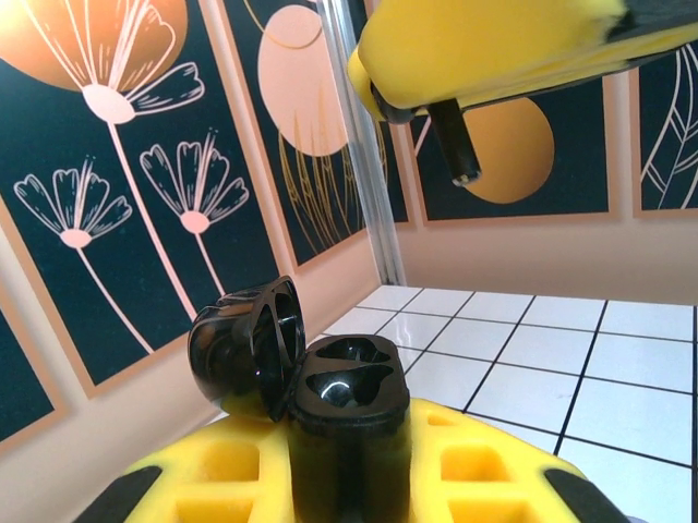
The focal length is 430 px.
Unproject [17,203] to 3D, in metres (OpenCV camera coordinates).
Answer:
(-0.333, -0.062, 0.433)

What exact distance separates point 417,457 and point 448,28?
0.224ft

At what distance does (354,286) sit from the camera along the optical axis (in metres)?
0.860

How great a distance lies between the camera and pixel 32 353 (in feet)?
1.458

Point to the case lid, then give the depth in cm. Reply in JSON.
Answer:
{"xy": [249, 347], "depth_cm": 6.5}

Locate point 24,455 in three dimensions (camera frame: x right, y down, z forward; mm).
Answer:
(-332, 198, 440)

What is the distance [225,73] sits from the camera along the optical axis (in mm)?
619

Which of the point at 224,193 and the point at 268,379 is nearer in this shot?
the point at 268,379

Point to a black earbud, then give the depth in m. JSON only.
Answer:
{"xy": [456, 142], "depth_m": 0.087}

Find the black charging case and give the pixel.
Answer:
(347, 405)

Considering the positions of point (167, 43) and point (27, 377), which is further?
point (167, 43)

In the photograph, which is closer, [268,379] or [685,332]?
[268,379]

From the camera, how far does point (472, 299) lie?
0.725m

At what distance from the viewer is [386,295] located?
2.677ft

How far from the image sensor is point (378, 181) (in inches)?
33.72

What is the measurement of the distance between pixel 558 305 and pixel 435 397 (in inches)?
10.37

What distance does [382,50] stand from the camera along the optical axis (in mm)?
76

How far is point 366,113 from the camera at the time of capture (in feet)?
2.664

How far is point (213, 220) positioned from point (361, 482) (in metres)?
0.587

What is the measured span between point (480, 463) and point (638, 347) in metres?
0.550
